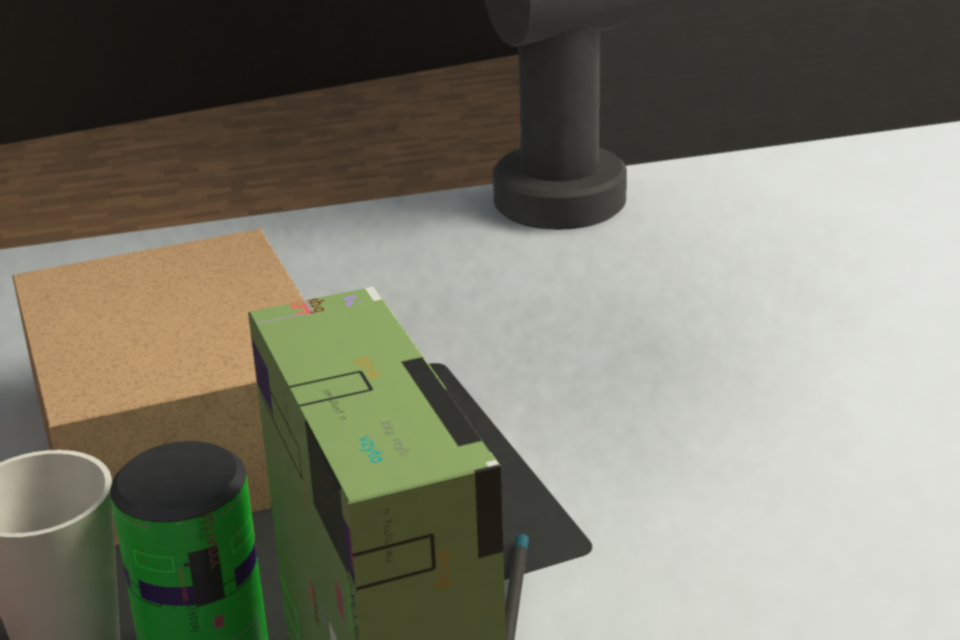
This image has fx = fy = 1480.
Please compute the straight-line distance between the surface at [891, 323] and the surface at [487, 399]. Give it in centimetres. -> 31
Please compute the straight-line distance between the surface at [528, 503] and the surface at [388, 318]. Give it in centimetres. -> 27
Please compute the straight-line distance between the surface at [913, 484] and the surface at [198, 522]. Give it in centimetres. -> 45
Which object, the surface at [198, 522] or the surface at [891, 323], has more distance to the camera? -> surface at [891, 323]
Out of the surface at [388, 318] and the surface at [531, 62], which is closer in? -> surface at [388, 318]
